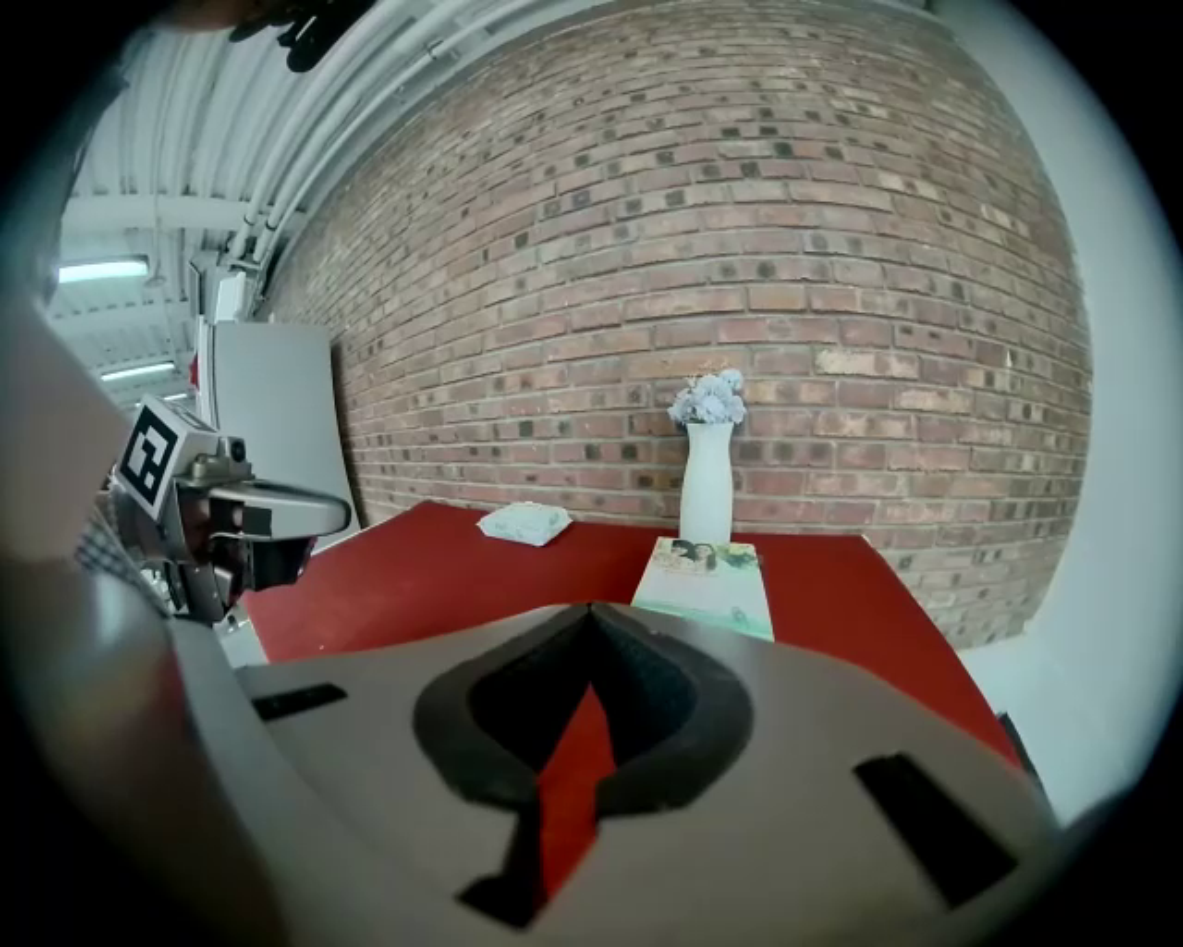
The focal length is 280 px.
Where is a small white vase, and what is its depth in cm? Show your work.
Location: (705, 520)
Opposite edges: (683, 482), (731, 482)
Span in pixels = 731 - 683 = 48 px
True span ≈ 8.1 cm
Distance from the camera = focal length * true span / span in pixels = 280 * 8.1 / 48 = 47.2 cm
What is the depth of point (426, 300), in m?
0.705
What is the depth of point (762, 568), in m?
0.417
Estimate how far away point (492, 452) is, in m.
0.733
